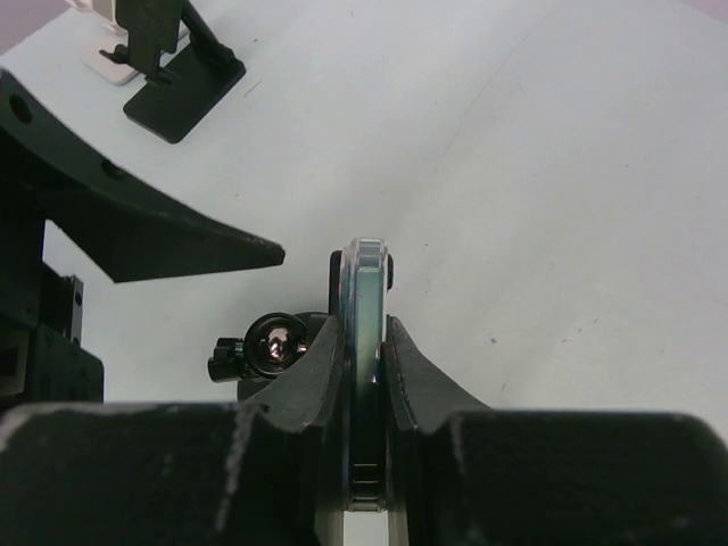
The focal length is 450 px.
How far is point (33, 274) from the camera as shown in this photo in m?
0.149

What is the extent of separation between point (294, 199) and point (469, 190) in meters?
0.157

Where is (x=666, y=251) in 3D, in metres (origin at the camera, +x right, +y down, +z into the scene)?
(0.253, -0.019, 0.375)

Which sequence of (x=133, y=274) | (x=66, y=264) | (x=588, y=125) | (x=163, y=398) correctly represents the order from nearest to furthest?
(x=133, y=274) → (x=163, y=398) → (x=66, y=264) → (x=588, y=125)

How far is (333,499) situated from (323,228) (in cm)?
31.7

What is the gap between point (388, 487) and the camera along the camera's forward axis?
0.106m

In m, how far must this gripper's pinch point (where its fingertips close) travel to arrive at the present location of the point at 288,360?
0.047

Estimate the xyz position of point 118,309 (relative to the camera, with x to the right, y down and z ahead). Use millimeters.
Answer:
(-205, 29, 366)

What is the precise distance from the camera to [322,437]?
6.8 centimetres

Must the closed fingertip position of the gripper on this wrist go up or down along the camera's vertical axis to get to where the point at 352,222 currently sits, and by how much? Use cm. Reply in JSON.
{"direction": "up", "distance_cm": 6.2}

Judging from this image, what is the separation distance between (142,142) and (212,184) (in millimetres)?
88

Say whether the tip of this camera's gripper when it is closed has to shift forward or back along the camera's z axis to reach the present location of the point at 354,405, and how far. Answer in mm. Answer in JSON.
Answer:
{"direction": "back", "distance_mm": 34}

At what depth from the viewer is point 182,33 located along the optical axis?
0.456m

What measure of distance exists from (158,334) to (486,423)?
1.215 feet

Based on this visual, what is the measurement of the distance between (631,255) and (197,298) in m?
0.366

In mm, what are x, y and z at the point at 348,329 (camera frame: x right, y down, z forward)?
(-5, 15, 125)

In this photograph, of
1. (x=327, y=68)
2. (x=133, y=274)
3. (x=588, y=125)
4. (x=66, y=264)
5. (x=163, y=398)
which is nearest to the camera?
(x=133, y=274)

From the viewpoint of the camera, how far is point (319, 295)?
0.367 m

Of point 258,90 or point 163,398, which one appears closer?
point 163,398

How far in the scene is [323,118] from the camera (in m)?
0.433

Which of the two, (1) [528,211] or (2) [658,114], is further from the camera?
(2) [658,114]

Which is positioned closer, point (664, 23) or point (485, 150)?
point (485, 150)

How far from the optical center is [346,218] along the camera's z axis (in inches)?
15.44

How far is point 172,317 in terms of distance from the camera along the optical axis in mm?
362

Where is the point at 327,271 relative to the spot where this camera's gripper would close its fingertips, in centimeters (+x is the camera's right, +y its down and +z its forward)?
(-3.3, -2.0, 22.5)

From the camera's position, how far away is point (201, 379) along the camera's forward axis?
0.344m

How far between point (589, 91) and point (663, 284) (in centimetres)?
20.6
